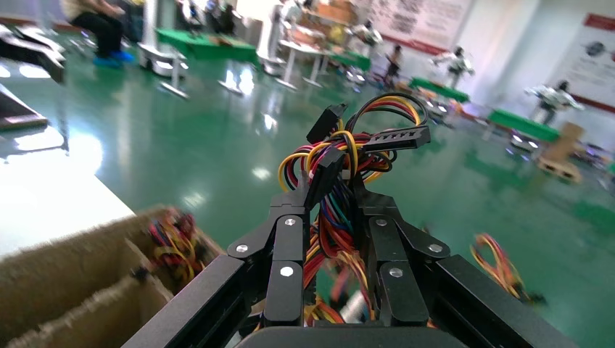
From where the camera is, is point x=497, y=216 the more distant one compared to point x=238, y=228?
Yes.
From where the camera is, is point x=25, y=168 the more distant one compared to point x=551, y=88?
No.
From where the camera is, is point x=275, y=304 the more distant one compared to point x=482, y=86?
No.
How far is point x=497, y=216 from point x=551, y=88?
I'd say 12 feet.
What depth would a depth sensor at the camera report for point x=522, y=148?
It's 17 feet away.
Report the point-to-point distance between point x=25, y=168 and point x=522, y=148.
Looks like 21 feet.
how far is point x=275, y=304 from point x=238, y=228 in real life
My estimate is 6 feet.
